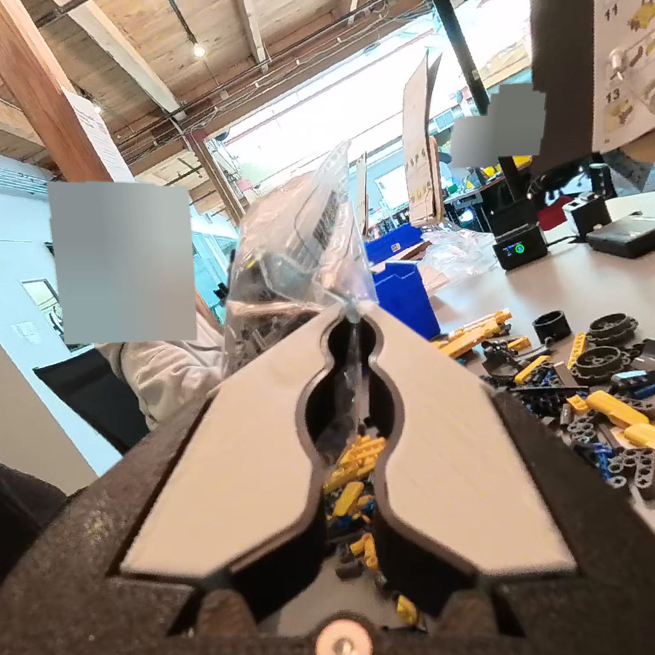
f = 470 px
less depth (the seated person @ (x=161, y=368) vs pixel (x=559, y=538)) - Pixel (x=559, y=538)
farther of pixel (x=398, y=585) and pixel (x=19, y=428) - Pixel (x=19, y=428)
pixel (x=525, y=377) to the seated person @ (x=161, y=368) straight line - 74.7 cm
camera distance difference pixel (x=525, y=377) vs pixel (x=285, y=256) - 24.0 cm
pixel (x=365, y=317) camera depth - 12.3 cm
measured distance pixel (x=559, y=538) to pixel (x=365, y=317) - 7.1 cm
pixel (x=398, y=585) ↔ pixel (x=503, y=522) distance - 2.1 cm
depth reading for pixel (x=503, y=522) - 6.7 cm
